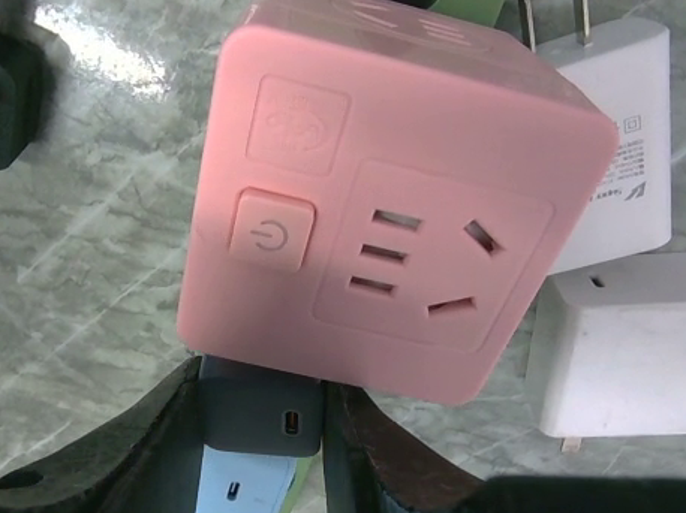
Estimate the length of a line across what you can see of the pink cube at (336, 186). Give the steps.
True span ≈ 5.7 cm
Opposite edges: (204, 152), (562, 245)
Span in the image = sqrt((562 - 204)^2 + (245 - 152)^2) = 370 px
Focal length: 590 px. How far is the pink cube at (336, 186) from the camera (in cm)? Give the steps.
Distance from the camera = focal length * true span / span in the image = 590 * 5.7 / 370 = 9.1 cm
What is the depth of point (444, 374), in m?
0.108
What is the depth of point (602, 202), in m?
0.156
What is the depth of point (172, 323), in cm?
22.1
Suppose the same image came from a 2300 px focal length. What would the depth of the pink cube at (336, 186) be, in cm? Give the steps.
Distance from the camera = focal length * true span / span in the image = 2300 * 5.7 / 370 = 35.4 cm
